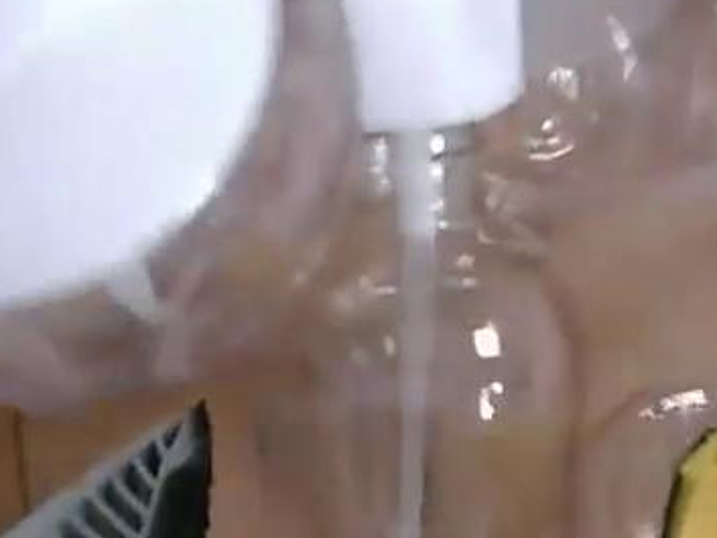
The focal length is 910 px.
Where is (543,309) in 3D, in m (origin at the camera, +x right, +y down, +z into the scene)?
(0.031, 0.007, 0.159)

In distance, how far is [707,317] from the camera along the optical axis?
16.6cm

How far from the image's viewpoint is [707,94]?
164mm

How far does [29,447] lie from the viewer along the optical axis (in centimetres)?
14.9

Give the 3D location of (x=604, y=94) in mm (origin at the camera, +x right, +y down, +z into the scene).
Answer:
(41, -29, 160)

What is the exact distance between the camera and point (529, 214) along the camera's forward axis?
159mm

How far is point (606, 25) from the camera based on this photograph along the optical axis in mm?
160

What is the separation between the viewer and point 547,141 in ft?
0.523

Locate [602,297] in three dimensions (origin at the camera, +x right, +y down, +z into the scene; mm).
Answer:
(42, 5, 162)

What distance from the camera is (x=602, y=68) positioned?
0.525 feet

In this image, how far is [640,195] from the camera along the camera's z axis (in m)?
0.163

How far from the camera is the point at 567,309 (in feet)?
0.524
